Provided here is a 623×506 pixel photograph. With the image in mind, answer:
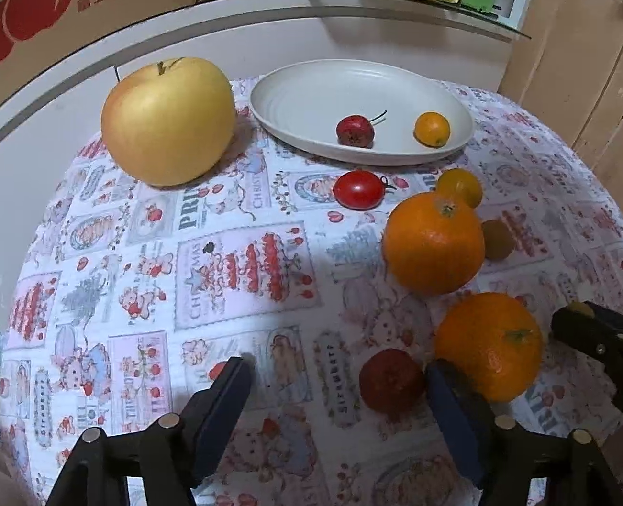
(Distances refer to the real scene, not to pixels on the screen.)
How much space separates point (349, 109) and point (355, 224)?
0.136m

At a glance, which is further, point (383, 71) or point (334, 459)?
point (383, 71)

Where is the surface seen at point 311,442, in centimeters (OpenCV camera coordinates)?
(-0.1, 7.6, 10.1)

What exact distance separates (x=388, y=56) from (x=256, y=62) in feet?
0.769

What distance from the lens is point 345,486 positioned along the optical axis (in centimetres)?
8.9

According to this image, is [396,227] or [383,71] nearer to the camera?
[396,227]

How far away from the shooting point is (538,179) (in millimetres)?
207

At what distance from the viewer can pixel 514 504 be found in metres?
0.033

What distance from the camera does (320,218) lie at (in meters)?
0.168

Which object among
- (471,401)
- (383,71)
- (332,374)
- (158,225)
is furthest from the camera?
(383,71)

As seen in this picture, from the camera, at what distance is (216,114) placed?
0.511 ft

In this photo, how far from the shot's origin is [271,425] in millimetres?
105

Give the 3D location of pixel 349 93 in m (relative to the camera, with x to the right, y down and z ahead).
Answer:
(0.035, -0.162, 0.262)

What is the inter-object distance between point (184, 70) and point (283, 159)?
0.094 m

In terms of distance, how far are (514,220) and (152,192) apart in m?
0.256

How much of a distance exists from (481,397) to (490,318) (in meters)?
0.036

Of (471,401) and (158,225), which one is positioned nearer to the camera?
(471,401)

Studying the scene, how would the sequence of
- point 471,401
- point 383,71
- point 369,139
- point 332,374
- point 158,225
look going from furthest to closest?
point 383,71
point 369,139
point 158,225
point 332,374
point 471,401

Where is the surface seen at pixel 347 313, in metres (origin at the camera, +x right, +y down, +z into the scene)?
(0.017, 0.028, 0.135)

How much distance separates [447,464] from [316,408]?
0.064 meters

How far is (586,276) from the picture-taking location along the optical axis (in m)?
0.146

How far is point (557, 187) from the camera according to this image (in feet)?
0.665

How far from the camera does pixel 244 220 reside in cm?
16.5
